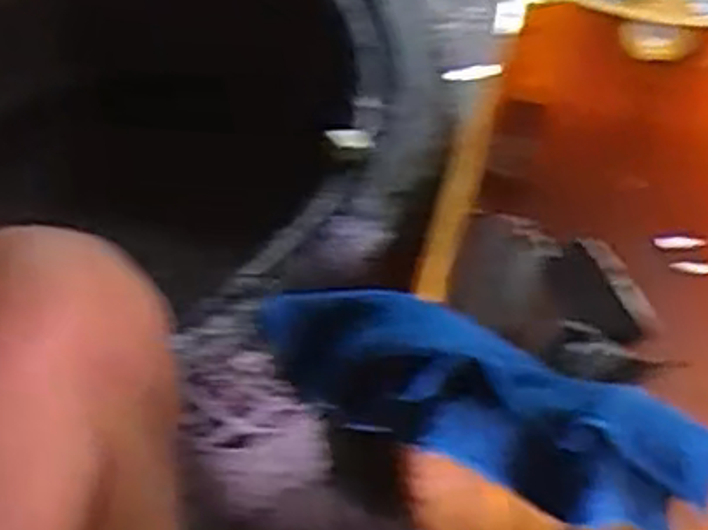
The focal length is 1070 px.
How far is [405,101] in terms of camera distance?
79.2 centimetres

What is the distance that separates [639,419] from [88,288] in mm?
297

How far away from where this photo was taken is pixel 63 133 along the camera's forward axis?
1153 mm

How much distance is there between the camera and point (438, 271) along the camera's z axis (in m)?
0.728

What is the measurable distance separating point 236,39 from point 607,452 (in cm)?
59.6

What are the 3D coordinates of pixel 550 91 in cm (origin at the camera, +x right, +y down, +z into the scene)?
(16.7, -14.8, 90.1)

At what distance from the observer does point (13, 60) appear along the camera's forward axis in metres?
1.121

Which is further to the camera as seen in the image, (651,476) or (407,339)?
(407,339)

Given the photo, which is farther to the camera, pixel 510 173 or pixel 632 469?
pixel 510 173

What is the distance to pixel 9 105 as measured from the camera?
1.152 metres

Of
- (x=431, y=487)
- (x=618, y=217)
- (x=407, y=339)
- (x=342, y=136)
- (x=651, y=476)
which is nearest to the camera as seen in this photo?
(x=651, y=476)

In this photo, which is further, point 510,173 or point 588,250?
point 510,173

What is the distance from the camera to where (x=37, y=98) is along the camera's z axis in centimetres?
114.0

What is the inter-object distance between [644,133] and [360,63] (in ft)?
0.834

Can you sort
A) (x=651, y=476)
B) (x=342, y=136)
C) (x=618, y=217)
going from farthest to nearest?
(x=618, y=217) → (x=342, y=136) → (x=651, y=476)

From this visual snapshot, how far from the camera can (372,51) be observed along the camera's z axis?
2.958 feet

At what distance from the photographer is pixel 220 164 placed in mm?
1089

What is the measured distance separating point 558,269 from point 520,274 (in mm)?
28

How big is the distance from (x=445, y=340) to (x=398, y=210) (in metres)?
0.137

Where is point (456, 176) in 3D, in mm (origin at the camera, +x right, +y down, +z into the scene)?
(71, -61, 737)

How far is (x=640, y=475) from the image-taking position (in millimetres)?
575

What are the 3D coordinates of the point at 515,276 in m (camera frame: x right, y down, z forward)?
(0.120, 0.008, 0.787)

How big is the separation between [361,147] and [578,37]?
208mm
